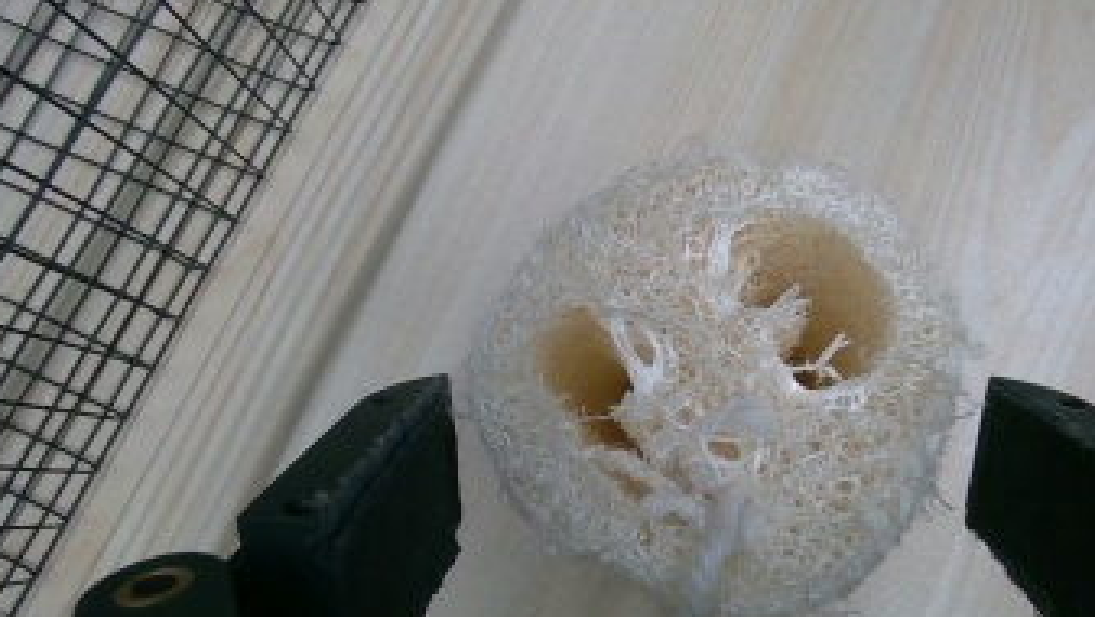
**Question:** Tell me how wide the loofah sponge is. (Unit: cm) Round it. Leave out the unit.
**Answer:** 6

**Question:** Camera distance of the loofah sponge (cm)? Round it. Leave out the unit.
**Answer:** 9

